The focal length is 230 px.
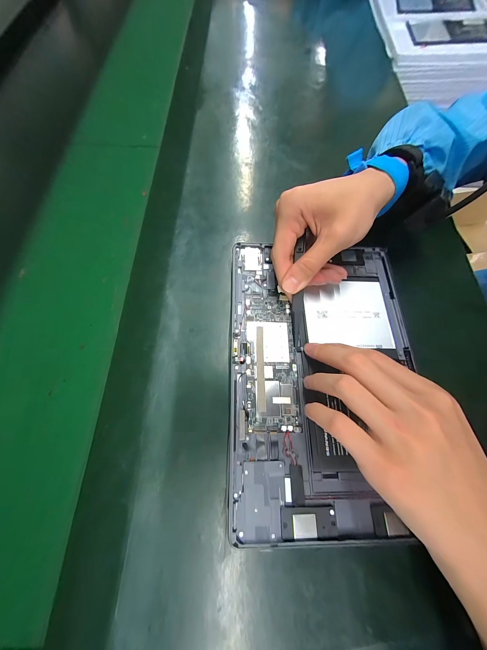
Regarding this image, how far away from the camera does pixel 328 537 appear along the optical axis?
159mm

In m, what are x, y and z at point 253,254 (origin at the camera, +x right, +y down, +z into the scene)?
(0.011, -0.076, 0.244)

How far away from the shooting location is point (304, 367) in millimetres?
204

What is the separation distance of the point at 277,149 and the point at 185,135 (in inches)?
5.27

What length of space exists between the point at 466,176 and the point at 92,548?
0.527 metres

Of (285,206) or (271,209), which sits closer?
(285,206)

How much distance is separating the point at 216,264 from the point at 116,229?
0.427ft

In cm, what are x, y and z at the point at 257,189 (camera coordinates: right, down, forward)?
(1.8, -17.7, 29.7)

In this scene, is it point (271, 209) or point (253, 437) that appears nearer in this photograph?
point (253, 437)

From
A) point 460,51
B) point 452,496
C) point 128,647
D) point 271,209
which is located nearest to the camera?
point 452,496

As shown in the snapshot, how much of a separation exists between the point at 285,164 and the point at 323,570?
0.428 m

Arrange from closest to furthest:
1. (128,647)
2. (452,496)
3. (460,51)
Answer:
(452,496), (128,647), (460,51)

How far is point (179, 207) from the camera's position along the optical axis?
0.275 metres

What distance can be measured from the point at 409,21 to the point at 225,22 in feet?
1.401

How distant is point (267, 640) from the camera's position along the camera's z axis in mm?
152

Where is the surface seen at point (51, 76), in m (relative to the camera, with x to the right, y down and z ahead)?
(-0.415, -0.537, 0.492)

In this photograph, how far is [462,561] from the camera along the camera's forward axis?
0.117 m

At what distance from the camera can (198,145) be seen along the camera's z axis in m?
0.322

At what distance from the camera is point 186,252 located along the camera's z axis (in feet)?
0.838

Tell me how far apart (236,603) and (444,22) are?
102.5 centimetres

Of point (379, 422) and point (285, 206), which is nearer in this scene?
point (379, 422)

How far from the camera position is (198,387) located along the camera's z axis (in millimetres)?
205

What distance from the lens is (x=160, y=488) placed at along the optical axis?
0.176 metres
